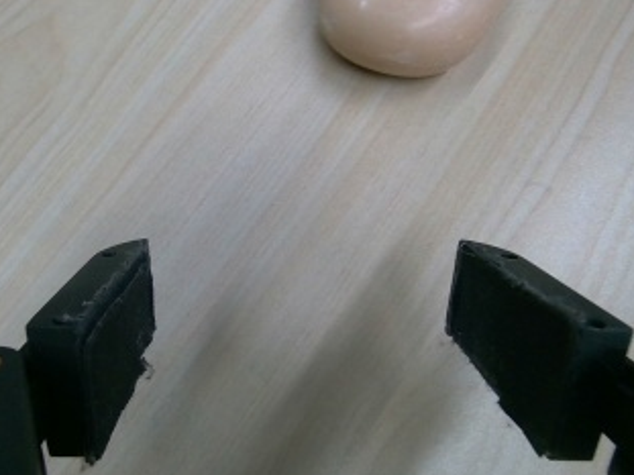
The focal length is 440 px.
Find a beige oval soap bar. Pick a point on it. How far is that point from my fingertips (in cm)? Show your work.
Where the fingertips would meet: at (303, 266), depth ≈ 11.2 cm
Beige oval soap bar: at (404, 35), depth ≈ 12.5 cm
Forward = object depth - fingertip depth = 12.5 - 11.2 = 1.3 cm
Right of the fingertips ≈ 3.0 cm
Down from the fingertips ≈ -6.5 cm
Distance = sqrt(forward^2 + right^2 + down^2) = sqrt(1.3^2 + 3.0^2 + (-6.5)^2) = 7.3 cm
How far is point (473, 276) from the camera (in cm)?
8.8
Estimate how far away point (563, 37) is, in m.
0.14
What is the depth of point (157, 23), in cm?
15.6
